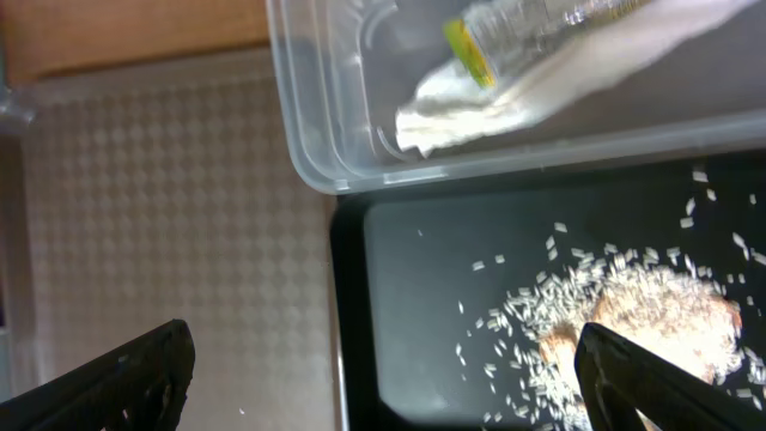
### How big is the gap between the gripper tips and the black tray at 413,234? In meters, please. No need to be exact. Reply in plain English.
Measured at the fingertips, my distance to the black tray at 413,234 is 0.17 m.

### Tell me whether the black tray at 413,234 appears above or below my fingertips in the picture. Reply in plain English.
In the picture, the black tray at 413,234 is above the fingertips.

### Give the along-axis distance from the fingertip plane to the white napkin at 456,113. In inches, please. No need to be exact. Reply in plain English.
Projected onto the approach axis, the distance from the fingertips to the white napkin at 456,113 comes to 6 in.

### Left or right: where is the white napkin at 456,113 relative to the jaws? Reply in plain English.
Relative to my fingers, the white napkin at 456,113 is on my right.

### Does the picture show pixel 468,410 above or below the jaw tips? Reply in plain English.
Pixel 468,410 appears below the jaw tips in the picture.

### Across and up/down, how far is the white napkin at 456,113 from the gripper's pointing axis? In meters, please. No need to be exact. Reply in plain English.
The in-plane displacement from the gripper axis to the white napkin at 456,113 amounts to 0.04 m right and 0.03 m up.

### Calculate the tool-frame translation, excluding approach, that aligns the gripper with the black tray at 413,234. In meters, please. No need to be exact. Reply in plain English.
To line the gripper up with the black tray at 413,234 in its own frame, it should move 0.02 m right and 0.05 m down.

